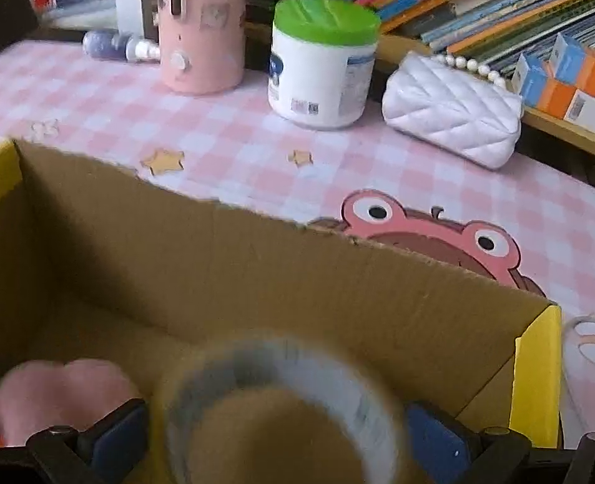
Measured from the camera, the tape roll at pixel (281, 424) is 22.2 centimeters away.
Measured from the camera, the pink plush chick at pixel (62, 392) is 17.2 centimeters away.
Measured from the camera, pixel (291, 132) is 40.1 centimeters away.
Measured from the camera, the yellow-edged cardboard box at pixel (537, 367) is 13.4 centimeters away.
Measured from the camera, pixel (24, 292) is 21.5 centimeters away.
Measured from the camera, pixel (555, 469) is 7.5 centimeters away.
